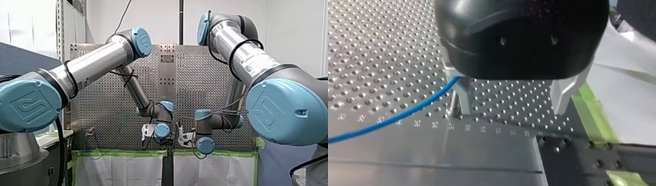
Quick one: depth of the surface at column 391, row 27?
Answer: It's about 40.7 cm away.
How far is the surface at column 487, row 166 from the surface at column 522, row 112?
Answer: 10.5 cm or so.
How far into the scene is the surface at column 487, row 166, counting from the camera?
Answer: About 26.3 cm.
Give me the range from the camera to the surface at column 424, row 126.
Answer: Around 27.8 cm.
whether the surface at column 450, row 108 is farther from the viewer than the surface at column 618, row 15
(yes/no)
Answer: no
